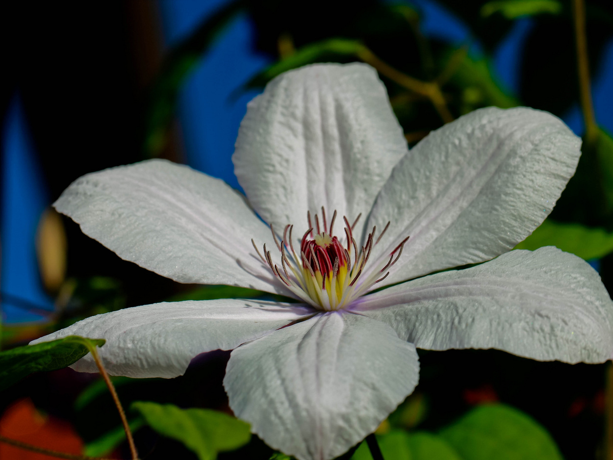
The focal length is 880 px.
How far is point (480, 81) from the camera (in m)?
0.32
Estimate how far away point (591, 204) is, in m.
0.26
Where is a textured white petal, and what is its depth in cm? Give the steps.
Pixel: (176, 332)
Edge pixels: (32, 341), (310, 310)
Size in pixels = √((310 - 32)² + (341 - 310)²) = 280 px
True size ≈ 6.0 cm
Distance from the camera = focal length · true size / size in pixels = 880 · 6.0 / 280 = 18.9 cm
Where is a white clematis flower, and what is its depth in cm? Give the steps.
Pixel: (347, 256)
Edge pixels: (47, 337), (593, 269)
Size in pixels = √((593 - 47)² + (337 - 269)²) = 550 px
True size ≈ 13.1 cm
Distance from the camera = focal length · true size / size in pixels = 880 · 13.1 / 550 = 21.0 cm
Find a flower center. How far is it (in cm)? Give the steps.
Pixel: (326, 262)
Edge pixels: (261, 258), (392, 265)
Size in pixels = √((392 - 261)² + (265 - 258)²) = 131 px
True size ≈ 3.3 cm
Distance from the camera = focal length · true size / size in pixels = 880 · 3.3 / 131 = 22.2 cm
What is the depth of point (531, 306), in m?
0.18
